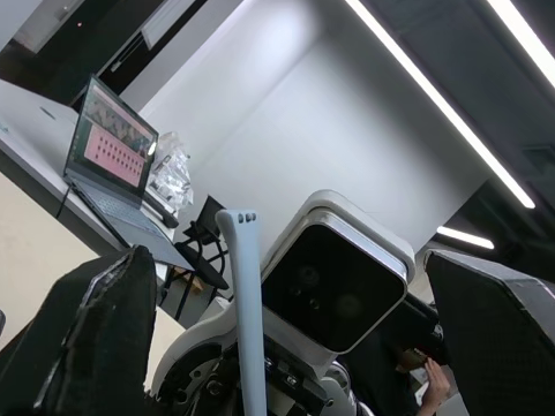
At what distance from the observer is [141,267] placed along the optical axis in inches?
3.44

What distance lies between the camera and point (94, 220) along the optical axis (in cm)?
85.3

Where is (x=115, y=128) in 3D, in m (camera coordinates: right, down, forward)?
(-0.405, -0.197, 1.093)

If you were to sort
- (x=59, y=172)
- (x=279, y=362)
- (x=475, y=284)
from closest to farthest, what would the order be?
(x=475, y=284)
(x=279, y=362)
(x=59, y=172)

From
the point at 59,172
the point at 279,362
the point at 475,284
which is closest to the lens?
the point at 475,284

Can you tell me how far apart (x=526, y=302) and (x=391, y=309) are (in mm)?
92

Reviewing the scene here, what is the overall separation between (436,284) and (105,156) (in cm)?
105.6

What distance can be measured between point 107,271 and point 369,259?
99 mm

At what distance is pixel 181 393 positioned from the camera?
0.158m

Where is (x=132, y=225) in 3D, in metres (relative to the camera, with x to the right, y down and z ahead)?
(-0.333, 0.039, 0.991)

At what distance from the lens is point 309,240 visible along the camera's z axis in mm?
155

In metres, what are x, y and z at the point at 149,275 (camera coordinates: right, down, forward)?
(-0.028, 0.015, 0.093)

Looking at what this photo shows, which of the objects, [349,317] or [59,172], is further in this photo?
[59,172]

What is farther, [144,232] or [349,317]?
[144,232]

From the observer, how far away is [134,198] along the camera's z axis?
120.2 cm

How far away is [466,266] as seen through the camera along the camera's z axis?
0.089 metres

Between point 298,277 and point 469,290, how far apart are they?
0.259 feet

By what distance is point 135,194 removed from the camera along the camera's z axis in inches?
47.61

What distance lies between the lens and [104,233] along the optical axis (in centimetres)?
85.5

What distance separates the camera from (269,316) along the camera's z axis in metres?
0.165

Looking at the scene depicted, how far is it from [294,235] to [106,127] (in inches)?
39.66

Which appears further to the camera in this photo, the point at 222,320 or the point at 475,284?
the point at 222,320

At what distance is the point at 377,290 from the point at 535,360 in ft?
0.301
